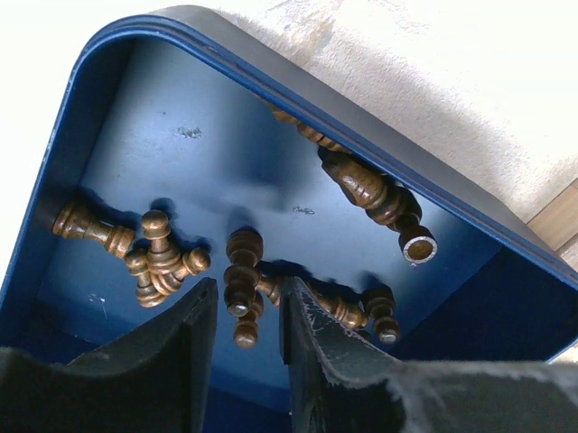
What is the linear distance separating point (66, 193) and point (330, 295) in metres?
0.129

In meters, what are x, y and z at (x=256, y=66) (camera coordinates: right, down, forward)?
(-0.008, -0.038, 0.098)

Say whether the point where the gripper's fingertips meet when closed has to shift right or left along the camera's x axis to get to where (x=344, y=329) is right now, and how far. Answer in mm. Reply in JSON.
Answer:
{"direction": "right", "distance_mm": 27}

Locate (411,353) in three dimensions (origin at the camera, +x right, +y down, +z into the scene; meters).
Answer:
(0.064, 0.072, 0.206)

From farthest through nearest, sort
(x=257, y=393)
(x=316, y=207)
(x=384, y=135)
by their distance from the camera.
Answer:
1. (x=257, y=393)
2. (x=316, y=207)
3. (x=384, y=135)

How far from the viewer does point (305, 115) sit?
95 millimetres

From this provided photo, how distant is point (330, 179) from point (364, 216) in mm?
25

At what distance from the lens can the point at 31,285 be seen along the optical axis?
0.533ft

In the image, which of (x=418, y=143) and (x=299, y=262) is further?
(x=299, y=262)

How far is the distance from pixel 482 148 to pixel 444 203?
0.235ft

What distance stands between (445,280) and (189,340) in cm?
14.9

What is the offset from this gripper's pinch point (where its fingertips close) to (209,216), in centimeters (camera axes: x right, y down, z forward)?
(-2.3, -2.6, 2.6)

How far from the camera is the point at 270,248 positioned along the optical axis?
184 mm

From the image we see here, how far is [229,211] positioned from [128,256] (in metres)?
0.050

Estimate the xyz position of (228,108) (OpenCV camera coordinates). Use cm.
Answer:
(-2.4, -4.2, 14.9)

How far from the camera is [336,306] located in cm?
18.8

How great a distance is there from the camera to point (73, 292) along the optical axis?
0.194m

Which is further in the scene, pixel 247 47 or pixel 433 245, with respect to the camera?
pixel 433 245

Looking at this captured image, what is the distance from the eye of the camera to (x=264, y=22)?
0.449 feet

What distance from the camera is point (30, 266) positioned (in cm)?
14.1

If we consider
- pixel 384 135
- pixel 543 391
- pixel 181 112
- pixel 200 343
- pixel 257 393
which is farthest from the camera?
pixel 257 393

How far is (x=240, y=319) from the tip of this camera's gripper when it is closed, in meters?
0.046

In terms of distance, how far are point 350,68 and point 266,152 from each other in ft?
0.148

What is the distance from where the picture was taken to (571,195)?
172 mm

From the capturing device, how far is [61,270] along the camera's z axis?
0.185 meters

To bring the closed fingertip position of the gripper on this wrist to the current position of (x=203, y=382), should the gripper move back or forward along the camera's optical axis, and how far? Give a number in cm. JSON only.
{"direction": "back", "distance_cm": 3.8}

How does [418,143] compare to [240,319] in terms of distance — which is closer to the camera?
[418,143]
